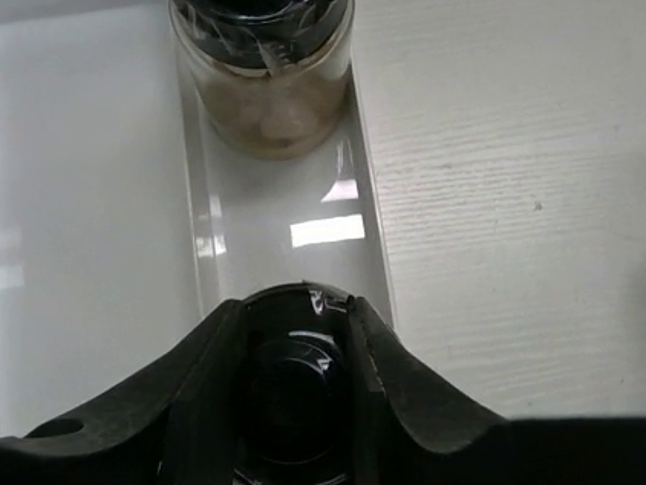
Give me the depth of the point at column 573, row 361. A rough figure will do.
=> 10 in
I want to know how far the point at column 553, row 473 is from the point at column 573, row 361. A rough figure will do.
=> 10 in
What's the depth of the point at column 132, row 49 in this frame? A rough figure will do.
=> 12 in
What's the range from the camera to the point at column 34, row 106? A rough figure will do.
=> 11 in
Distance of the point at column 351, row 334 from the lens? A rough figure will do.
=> 5 in
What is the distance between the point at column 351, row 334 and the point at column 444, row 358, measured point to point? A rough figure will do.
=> 6 in
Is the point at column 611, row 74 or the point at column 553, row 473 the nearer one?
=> the point at column 553, row 473
